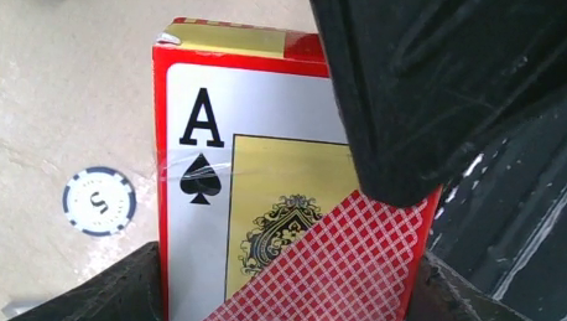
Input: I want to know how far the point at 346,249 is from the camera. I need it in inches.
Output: 4.9 inches
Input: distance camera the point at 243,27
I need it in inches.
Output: 4.6 inches
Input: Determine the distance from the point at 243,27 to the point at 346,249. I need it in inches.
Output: 2.2 inches
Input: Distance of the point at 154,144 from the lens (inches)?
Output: 11.7 inches
